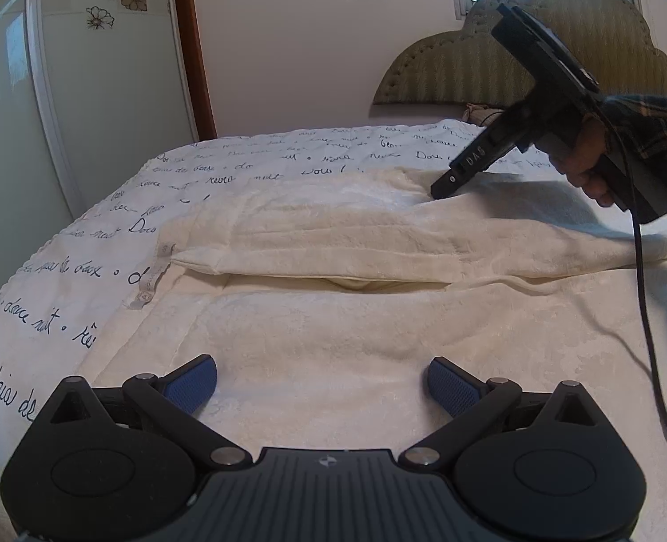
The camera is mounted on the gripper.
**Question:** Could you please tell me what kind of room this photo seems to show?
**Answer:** It seems to be a bedroom, with a bed covered in a white sheet printed with handwriting.

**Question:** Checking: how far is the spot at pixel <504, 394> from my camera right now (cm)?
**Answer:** approx. 8 cm

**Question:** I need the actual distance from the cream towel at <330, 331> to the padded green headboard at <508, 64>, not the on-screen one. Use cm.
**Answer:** approx. 147 cm

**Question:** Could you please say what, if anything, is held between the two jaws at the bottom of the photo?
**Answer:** The two jaws are open and don't appear to be gripping anything.

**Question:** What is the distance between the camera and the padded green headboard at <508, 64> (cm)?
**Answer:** approx. 105 cm

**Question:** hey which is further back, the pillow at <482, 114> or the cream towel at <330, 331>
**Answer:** the pillow

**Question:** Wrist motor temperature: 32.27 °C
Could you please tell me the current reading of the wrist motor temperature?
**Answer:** The wrist motor temperature reads 32.27 °C.

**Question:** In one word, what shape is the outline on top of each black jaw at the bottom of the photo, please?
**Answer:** Round

